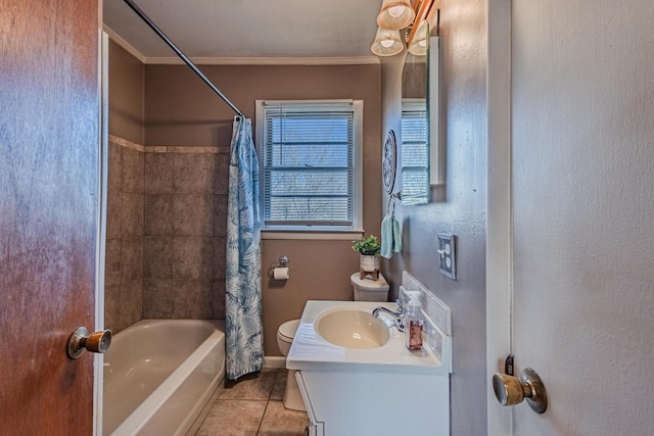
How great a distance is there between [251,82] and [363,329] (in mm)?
2140

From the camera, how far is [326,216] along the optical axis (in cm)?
255

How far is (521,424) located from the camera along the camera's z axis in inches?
24.3

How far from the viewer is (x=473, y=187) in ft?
2.76

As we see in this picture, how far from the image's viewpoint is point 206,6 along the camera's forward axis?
1.91 metres

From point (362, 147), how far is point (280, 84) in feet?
2.86

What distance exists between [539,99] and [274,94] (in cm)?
228

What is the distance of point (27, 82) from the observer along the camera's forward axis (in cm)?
56

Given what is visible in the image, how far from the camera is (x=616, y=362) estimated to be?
1.34 feet

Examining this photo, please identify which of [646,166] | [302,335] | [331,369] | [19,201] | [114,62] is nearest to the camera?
[646,166]

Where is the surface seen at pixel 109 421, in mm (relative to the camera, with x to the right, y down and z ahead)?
(-1249, 1170, 1735)

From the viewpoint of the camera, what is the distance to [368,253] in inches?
82.9

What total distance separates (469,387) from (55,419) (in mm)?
1016

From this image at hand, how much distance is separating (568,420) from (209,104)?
2769mm

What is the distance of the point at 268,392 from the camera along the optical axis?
7.14 ft

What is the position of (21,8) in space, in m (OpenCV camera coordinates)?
(-0.55, -0.38, 0.55)

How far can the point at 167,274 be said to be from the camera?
2.51 meters

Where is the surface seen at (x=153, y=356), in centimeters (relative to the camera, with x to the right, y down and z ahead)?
(-135, 108, 235)

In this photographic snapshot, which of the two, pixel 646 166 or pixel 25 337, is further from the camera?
pixel 25 337

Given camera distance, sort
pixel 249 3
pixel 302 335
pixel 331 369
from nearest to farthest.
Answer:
pixel 331 369 < pixel 302 335 < pixel 249 3

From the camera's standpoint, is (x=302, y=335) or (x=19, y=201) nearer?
(x=19, y=201)

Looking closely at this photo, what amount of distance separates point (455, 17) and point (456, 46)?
0.10 meters

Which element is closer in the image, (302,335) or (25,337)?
(25,337)
